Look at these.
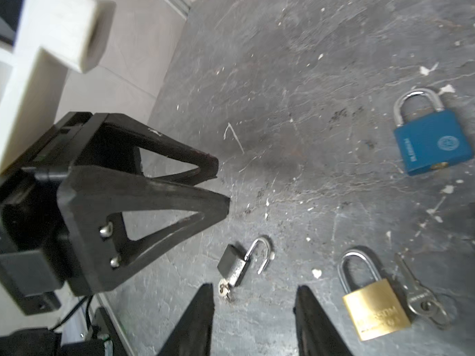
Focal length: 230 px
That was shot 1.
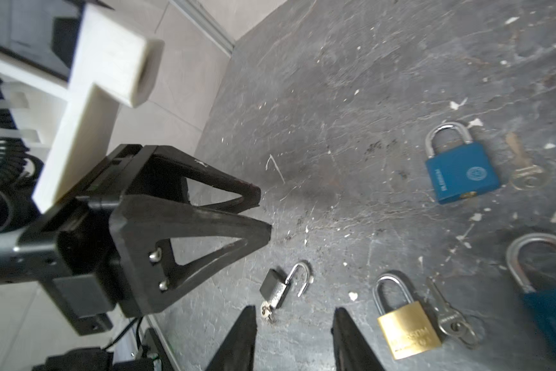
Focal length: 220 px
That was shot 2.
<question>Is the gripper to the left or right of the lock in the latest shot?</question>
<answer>Left</answer>
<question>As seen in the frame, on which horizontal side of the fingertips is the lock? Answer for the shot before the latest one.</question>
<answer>Right</answer>
